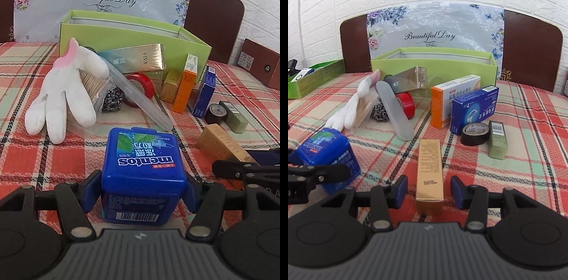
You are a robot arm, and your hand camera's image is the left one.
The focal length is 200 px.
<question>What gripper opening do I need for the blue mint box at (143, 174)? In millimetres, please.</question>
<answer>Approximately 50 mm.</answer>
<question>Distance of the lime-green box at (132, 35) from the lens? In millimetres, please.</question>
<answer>Approximately 308 mm.</answer>
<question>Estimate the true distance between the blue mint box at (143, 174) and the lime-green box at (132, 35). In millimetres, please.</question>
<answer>Approximately 263 mm.</answer>
